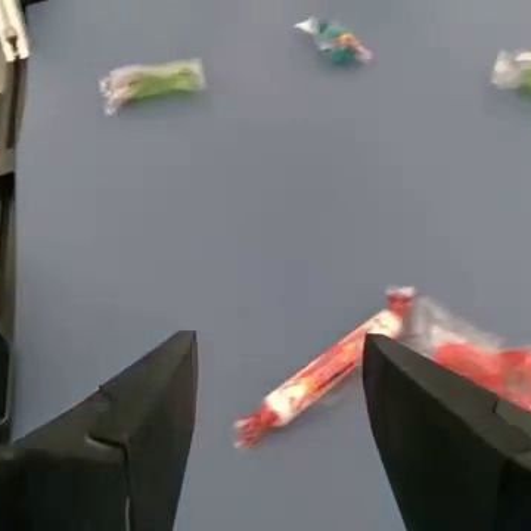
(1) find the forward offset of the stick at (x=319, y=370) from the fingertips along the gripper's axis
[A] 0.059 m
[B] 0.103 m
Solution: A
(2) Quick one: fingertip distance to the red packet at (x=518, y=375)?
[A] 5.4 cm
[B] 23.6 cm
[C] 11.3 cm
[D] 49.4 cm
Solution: C
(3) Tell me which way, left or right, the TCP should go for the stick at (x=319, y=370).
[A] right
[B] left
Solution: A
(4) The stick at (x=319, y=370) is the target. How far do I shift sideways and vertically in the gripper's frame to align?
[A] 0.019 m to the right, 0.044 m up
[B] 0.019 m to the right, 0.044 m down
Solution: B
